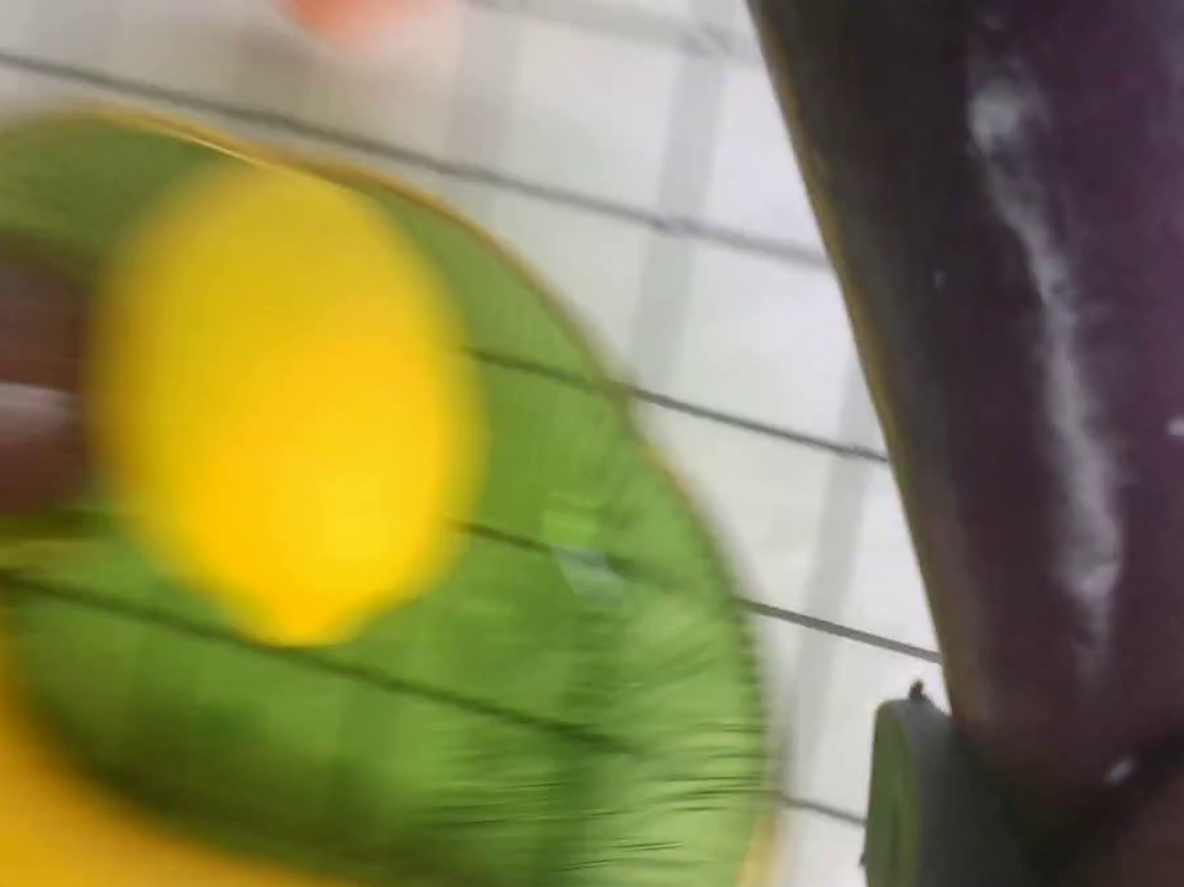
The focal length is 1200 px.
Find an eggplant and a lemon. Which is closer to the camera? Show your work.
Eggplant: at (1050, 141), depth ≈ 7.9 cm
Lemon: at (284, 386), depth ≈ 23.5 cm
Compare the depths: 7.9 < 23.5
Answer: eggplant
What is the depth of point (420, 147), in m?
0.29
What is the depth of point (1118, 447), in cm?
8.6
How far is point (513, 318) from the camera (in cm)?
26.4
